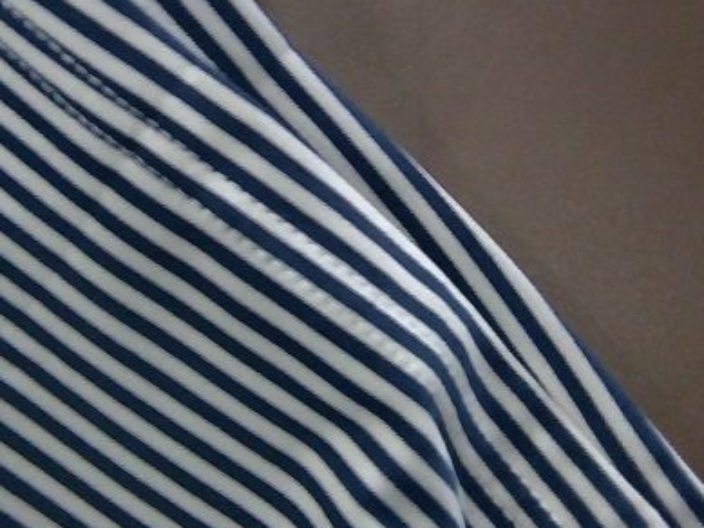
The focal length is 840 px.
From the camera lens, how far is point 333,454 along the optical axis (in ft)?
0.476

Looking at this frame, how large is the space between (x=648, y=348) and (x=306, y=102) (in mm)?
78

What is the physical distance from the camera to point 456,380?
146 millimetres

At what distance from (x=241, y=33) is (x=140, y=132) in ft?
0.082

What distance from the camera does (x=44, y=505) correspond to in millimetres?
138

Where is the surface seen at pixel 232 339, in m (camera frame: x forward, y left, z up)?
(0.142, 0.020, -0.013)

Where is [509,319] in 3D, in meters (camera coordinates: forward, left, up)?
(0.151, -0.028, -0.010)

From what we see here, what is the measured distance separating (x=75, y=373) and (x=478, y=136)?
85mm

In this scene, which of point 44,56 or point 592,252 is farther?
point 592,252

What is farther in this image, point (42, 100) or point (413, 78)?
point (413, 78)

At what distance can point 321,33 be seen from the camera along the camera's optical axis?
0.156m

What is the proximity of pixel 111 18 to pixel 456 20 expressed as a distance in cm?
6.5

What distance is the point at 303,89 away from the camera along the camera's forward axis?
0.477ft

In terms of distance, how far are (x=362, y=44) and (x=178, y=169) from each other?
0.044m

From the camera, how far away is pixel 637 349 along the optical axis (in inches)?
6.34

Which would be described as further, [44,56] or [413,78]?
[413,78]

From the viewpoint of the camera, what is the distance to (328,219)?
0.142 meters

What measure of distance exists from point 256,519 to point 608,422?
64mm

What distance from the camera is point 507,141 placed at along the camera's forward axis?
0.159 metres

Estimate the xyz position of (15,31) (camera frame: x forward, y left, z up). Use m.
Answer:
(0.134, 0.056, 0.039)

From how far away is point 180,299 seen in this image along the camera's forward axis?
0.140 m
